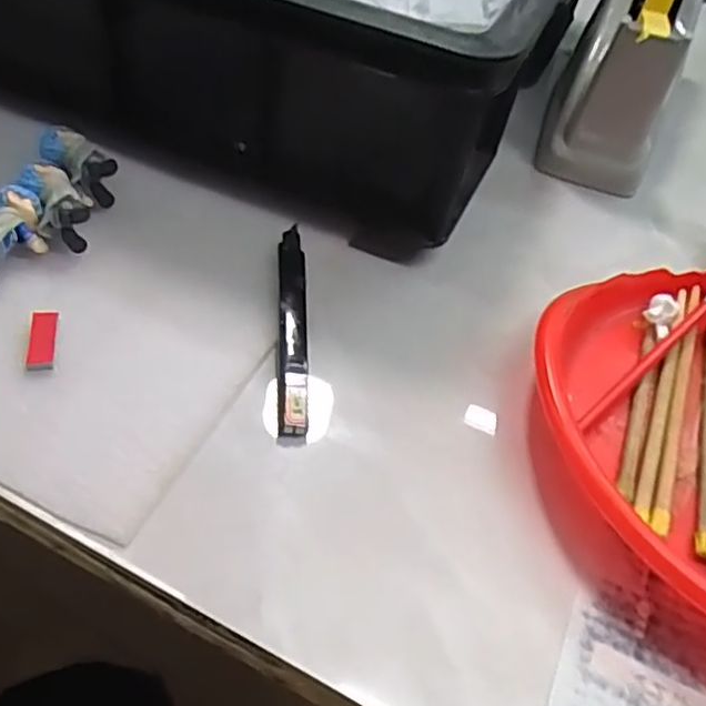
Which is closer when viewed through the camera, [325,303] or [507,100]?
[325,303]

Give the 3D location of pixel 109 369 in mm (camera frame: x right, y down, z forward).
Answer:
(-122, 8, 327)

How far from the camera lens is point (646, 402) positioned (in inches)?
14.27

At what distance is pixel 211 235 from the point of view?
1.323ft

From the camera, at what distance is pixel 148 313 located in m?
0.357

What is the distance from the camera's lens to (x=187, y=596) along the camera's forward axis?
0.874ft

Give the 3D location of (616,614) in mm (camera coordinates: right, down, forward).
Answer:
(106, 108, 296)

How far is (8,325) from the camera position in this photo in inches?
13.05

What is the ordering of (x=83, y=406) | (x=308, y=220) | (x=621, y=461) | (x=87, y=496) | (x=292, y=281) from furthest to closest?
(x=308, y=220) → (x=292, y=281) → (x=621, y=461) → (x=83, y=406) → (x=87, y=496)

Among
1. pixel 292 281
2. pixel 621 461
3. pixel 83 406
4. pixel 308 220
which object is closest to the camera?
pixel 83 406

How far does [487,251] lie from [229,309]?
0.582 feet

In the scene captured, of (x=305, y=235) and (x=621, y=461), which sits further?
(x=305, y=235)

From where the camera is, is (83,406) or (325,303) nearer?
(83,406)

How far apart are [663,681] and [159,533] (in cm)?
20.8

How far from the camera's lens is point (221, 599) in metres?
0.267

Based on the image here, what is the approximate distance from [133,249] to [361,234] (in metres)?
0.136

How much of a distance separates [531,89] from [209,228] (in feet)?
1.039

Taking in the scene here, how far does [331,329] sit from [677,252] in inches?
9.53

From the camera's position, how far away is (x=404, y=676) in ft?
0.859

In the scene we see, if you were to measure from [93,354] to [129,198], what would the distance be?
4.87 inches

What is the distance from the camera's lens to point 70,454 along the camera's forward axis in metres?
0.293

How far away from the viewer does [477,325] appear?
394 mm

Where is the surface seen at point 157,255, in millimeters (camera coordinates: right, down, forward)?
(-115, -56, 390)
